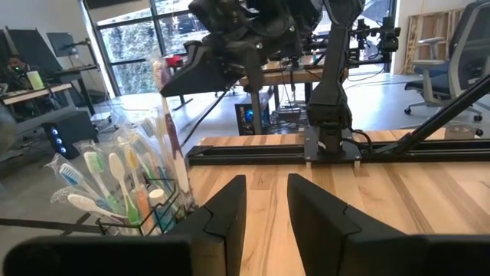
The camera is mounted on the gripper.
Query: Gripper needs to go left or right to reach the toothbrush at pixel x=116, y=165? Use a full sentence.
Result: To bring the tool in line with the toothbrush at pixel x=116, y=165, nudge it left.
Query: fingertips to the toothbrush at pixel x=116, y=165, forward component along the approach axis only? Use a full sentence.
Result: Only counting the approach direction, the toothbrush at pixel x=116, y=165 is forward of the fingertip plane by 17.8 cm.
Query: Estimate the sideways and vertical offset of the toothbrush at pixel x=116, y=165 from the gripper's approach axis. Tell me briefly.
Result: Move the gripper 17.1 cm left and 7.8 cm down.
